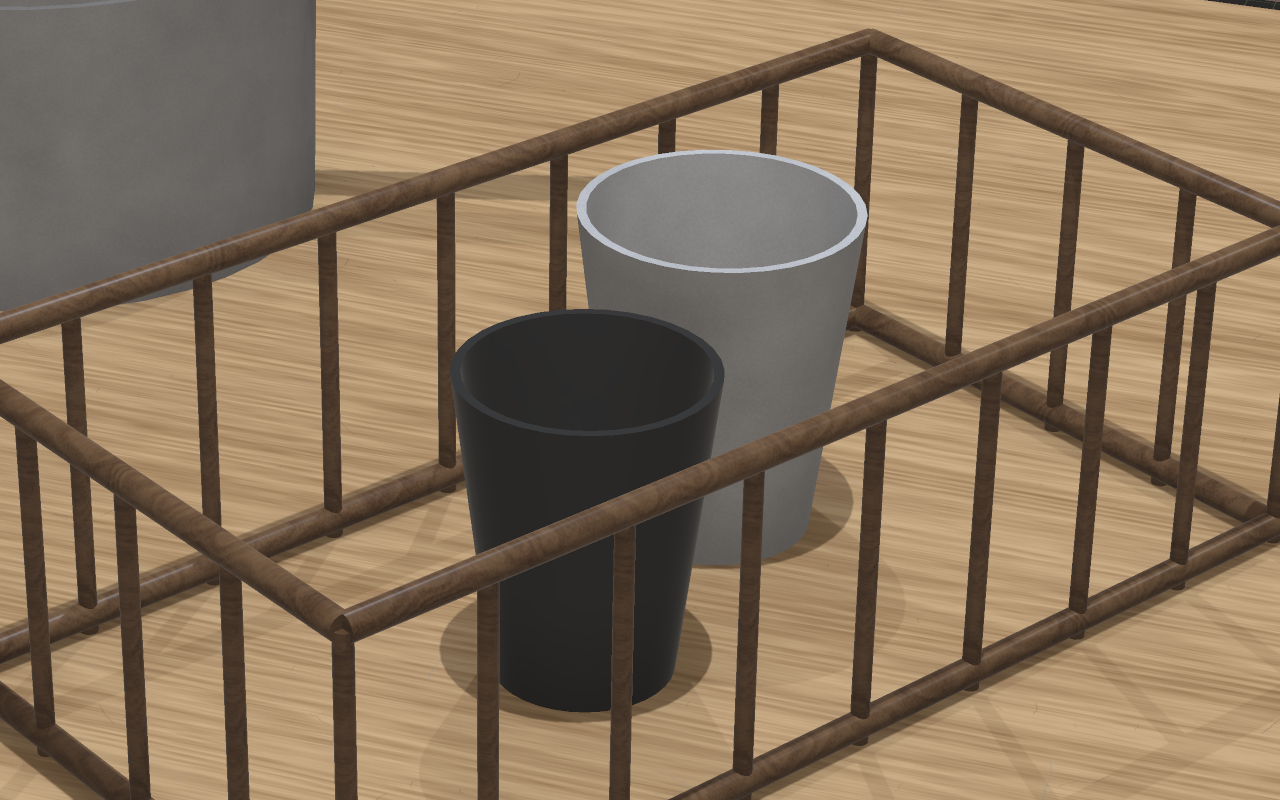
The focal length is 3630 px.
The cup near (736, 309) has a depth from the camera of 107.9 centimeters.
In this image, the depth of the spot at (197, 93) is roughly 126.4 centimeters.
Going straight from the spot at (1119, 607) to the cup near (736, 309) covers 15.0 centimeters.
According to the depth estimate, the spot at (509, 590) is 104.3 centimeters from the camera.
